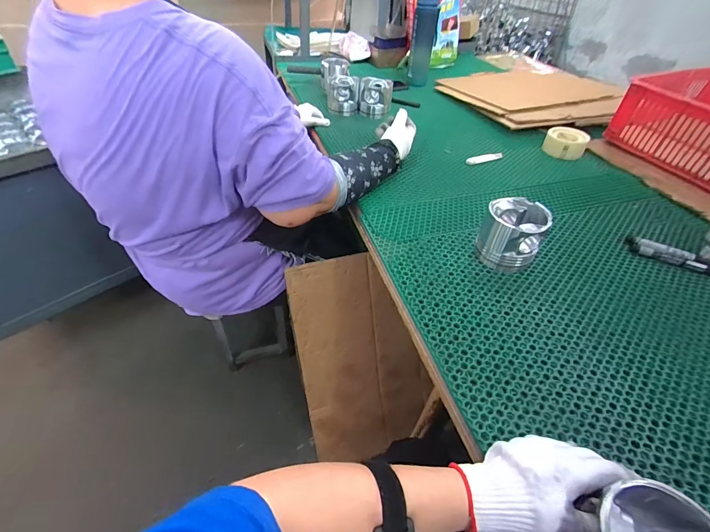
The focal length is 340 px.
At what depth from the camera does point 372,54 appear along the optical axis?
1388mm

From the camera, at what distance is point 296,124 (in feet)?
1.902

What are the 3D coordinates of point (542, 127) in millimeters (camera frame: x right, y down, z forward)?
(476, -352, 876)

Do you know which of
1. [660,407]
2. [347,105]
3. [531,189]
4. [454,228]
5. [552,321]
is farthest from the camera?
[347,105]

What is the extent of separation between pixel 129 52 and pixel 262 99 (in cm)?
18.0

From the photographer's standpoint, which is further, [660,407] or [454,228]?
[454,228]

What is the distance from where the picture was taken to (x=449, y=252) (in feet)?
1.948

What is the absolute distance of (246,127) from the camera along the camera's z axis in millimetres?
512

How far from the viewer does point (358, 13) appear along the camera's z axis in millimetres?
1585

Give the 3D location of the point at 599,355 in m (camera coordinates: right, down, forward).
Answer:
(0.324, 0.119, 0.457)

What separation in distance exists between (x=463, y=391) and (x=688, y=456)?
239 mm

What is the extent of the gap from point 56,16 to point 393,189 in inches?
23.11

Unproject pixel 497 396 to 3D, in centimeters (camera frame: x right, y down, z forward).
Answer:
(17.2, 15.7, 41.4)

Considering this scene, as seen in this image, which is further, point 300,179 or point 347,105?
point 347,105

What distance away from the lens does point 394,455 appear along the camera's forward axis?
2.180 feet

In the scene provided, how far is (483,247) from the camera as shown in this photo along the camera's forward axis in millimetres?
579

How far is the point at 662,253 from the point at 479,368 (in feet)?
1.311

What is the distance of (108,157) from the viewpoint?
0.534m

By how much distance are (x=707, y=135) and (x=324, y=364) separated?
96.8cm

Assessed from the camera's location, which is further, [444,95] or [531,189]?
[444,95]

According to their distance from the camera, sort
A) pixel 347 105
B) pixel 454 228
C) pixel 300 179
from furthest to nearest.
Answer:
pixel 347 105
pixel 454 228
pixel 300 179

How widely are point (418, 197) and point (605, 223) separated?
35.2cm

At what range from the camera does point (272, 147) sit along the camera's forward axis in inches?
21.42
